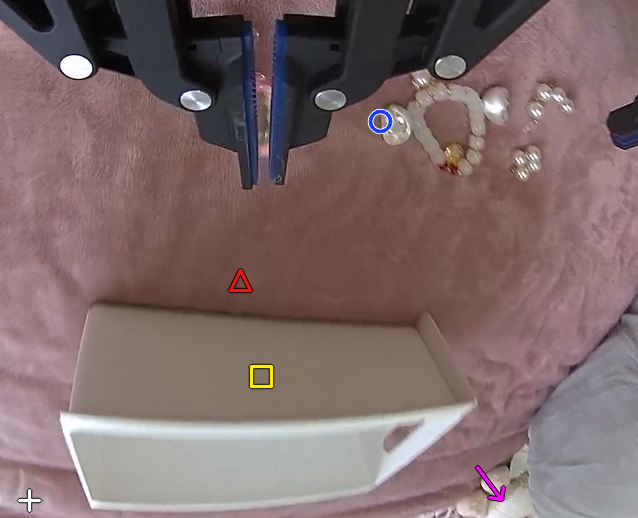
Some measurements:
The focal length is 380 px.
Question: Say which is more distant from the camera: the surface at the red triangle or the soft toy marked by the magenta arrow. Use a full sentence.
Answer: Between the soft toy marked by the magenta arrow and the surface at the red triangle, the one that lies farther from the camera is the soft toy marked by the magenta arrow.

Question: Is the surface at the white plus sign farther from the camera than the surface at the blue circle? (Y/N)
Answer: Y

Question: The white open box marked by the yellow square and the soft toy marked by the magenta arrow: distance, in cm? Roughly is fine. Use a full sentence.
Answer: The soft toy marked by the magenta arrow lies at a distance from the white open box marked by the yellow square of about 101 cm.

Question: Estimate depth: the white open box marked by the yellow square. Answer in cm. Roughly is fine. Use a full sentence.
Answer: Looking through the camera, the white open box marked by the yellow square is about 23 cm away.

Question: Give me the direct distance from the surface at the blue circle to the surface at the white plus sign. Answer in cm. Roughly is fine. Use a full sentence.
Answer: The surface at the blue circle and the surface at the white plus sign are 65 cm apart.

